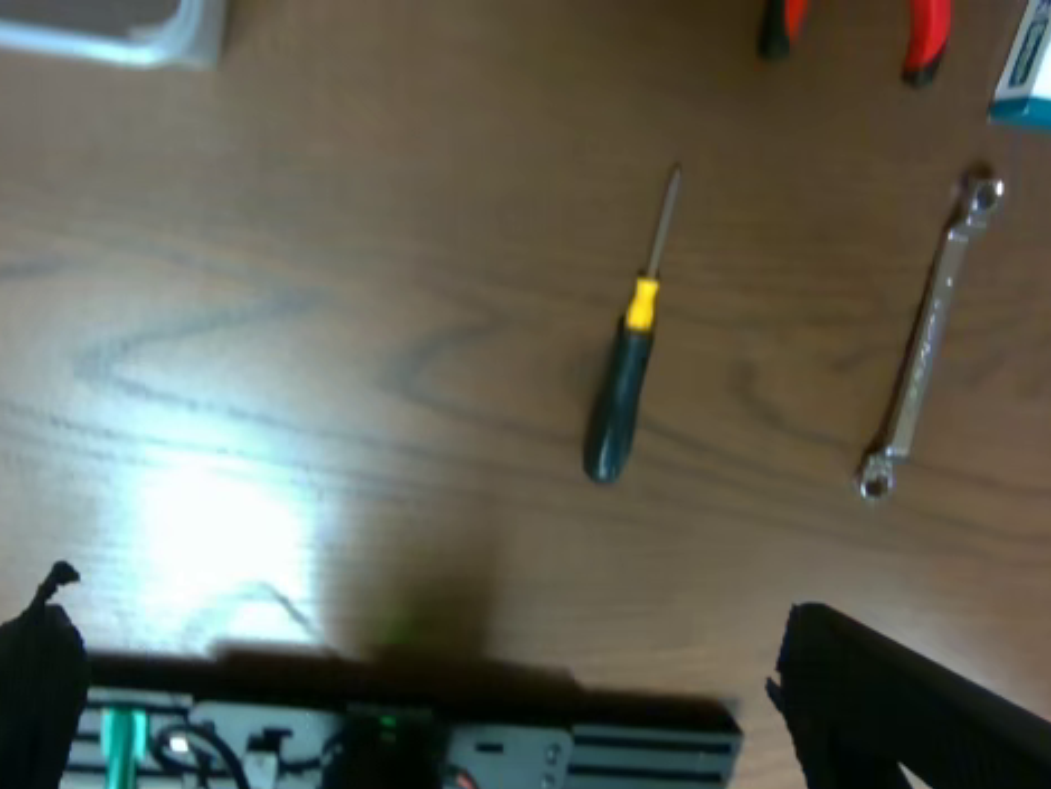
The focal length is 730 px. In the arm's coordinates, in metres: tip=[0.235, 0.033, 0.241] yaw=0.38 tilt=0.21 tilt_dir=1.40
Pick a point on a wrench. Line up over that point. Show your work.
Wrench: pixel (985, 191)
Spot straight below the gripper: (369, 337)
Error right in the image ≈ 0.292 m
Error up in the image ≈ 0.070 m
Image right, in the arm's axes = (cos(yaw), sin(yaw)) = (cos(0.38), sin(0.38)) = (0.929, 0.371)
Image up, in the arm's axes = (-sin(yaw), cos(yaw)) = (-0.371, 0.929)
Move = error right × image right + error up × image up = 0.292 × (0.929, 0.371) + 0.070 × (-0.371, 0.929) = (0.245, 0.173) m
Target = tip + move = (0.235, 0.033) + (0.245, 0.173) = (0.480, 0.206) m
Distance to move = √(0.245² + 0.173²) = 0.300 m
Lined up to begin with (within 0.02 m)? 0.300 ≥ 0.02, so no
